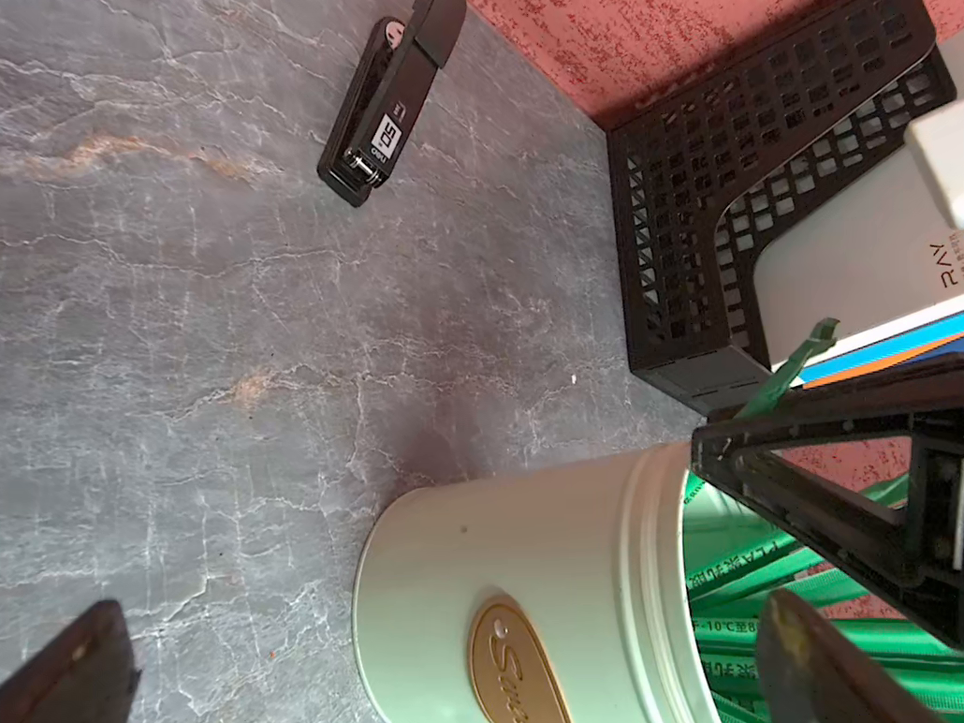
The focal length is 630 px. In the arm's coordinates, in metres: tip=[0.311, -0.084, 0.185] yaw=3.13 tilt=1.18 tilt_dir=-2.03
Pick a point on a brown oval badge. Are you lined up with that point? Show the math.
Brown oval badge: pixel (509, 665)
Where the gripper would land if lowered vertically: (47, 641)
Offset right in the image: about 0.126 m
Offset up in the image: about -0.007 m
Image right, in the arm's axes = (cos(yaw), sin(yaw)) = (cos(3.13), sin(3.13)) = (-1.000, 0.012)
Image up, in the arm's axes = (-sin(yaw), cos(yaw)) = (-0.012, -1.000)
Move = offset right * image right + offset up * image up = 0.126 * (-1.000, 0.012) + (-0.007) * (-0.012, -1.000) = (-0.126, 0.009) m
Target = tip + move = (0.311, -0.084) + (-0.126, 0.009) = (0.185, -0.075) m
Distance to move = sqrt((-0.126)^2 + 0.009^2) = 0.126 m
Lined up (within 0.02 m)? 0.126 >= 0.02, so no
